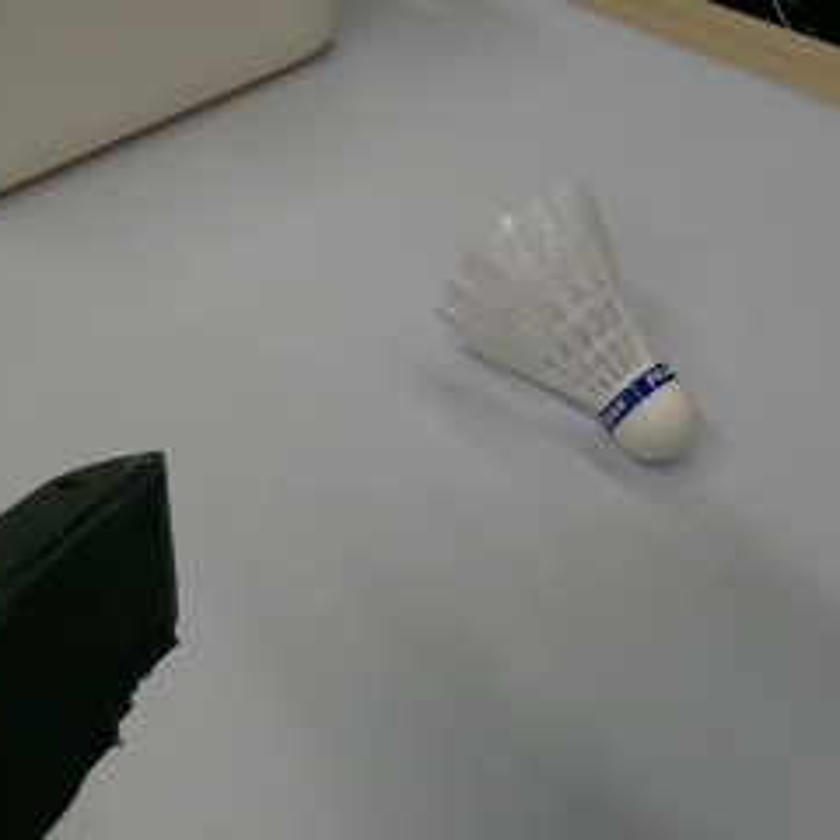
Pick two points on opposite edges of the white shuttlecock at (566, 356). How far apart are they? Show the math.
Real size: about 7.0 cm
Edges: (494, 218), (606, 432)
Size in the image = sqrt((606 - 494)^2 + (432 - 218)^2) = 242 px
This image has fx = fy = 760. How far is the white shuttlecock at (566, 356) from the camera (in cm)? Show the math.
Distance from the camera = focal length * real size / size in the image = 760 * 7.0 / 242 = 22.0 cm
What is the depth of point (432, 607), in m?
0.203
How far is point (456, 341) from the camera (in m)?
0.264
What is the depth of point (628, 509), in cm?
21.9
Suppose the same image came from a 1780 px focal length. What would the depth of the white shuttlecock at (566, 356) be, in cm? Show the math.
Distance from the camera = focal length * real size / size in the image = 1780 * 7.0 / 242 = 51.5 cm
